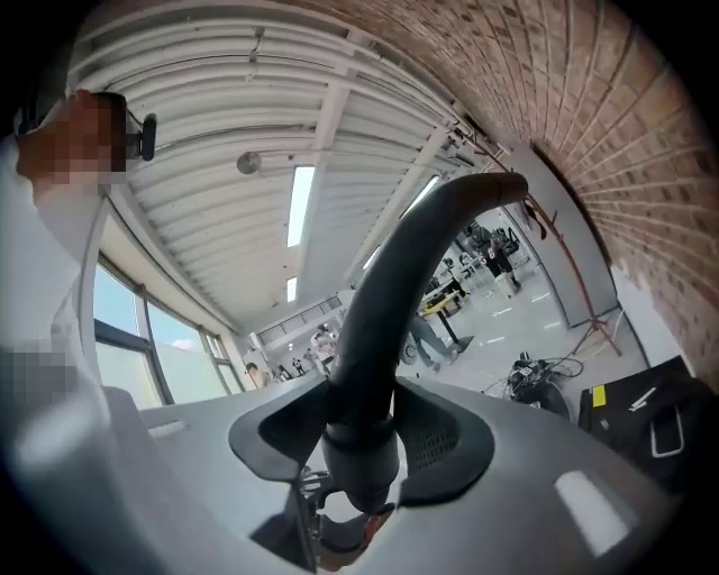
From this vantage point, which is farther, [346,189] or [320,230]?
[320,230]

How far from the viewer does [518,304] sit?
193.6 centimetres

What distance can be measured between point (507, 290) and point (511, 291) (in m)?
0.079

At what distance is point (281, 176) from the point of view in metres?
1.537

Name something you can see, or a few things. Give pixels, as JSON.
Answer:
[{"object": "smooth curved tube", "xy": [394, 292]}]

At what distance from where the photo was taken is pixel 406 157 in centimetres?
227.3

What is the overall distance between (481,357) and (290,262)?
3.366 m

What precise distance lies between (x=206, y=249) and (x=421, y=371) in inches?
130.57

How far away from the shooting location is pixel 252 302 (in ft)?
11.573

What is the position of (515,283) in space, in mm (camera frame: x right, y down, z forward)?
(2802, -178, 2457)

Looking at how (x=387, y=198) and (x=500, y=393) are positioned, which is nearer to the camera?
(x=500, y=393)

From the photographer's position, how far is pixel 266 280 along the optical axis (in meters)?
3.143

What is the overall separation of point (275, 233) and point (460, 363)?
9.879ft

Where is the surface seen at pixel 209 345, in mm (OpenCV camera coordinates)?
(-2718, 939, 2412)

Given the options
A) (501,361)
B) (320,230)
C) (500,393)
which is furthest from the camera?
(320,230)

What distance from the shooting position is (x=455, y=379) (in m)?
1.595

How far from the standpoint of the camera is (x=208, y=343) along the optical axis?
2.372 m

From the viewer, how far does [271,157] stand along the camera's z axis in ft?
4.201
